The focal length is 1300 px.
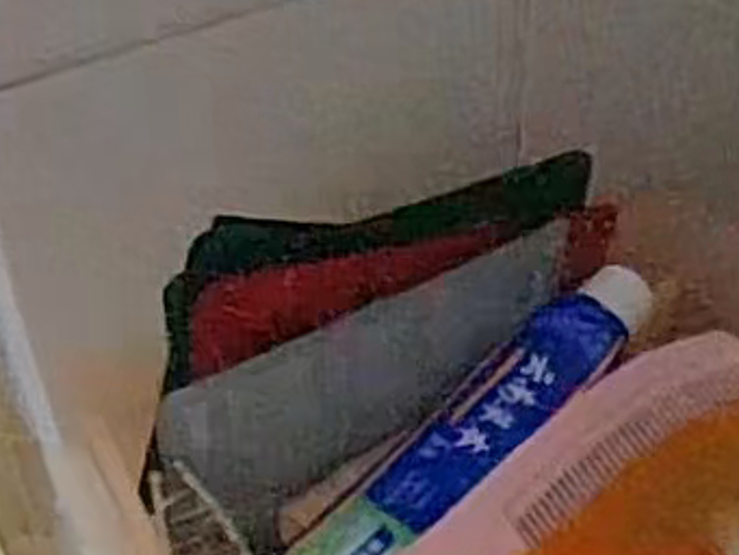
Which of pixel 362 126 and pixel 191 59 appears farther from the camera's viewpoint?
pixel 362 126

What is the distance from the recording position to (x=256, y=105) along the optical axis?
1.598ft

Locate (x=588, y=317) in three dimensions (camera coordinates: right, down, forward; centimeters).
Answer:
(7.7, 1.4, 46.1)

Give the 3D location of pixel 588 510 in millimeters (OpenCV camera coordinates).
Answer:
(71, 75, 419)

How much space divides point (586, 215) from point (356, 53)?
12.1 cm

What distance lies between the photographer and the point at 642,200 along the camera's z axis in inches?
29.31

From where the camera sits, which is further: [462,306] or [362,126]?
[362,126]

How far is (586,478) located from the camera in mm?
426

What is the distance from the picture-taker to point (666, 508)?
419 mm

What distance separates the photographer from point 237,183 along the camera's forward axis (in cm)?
48.5

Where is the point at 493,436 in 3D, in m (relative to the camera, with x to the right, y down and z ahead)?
(0.042, 0.054, 0.442)

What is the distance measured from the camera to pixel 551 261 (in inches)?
18.09

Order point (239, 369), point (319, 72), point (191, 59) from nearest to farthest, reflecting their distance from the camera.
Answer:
point (239, 369)
point (191, 59)
point (319, 72)

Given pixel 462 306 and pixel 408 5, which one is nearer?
pixel 462 306

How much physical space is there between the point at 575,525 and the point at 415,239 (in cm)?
10.8

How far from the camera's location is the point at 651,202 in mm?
743

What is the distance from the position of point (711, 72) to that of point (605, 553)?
0.385 metres

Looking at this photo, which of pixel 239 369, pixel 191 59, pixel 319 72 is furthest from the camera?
pixel 319 72

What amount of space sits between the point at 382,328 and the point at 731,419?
121 millimetres

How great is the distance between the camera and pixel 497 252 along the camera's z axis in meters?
0.450

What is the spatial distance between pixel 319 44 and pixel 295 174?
0.166ft

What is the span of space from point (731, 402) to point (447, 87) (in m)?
0.183

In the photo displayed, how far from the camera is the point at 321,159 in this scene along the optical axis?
51.3 centimetres
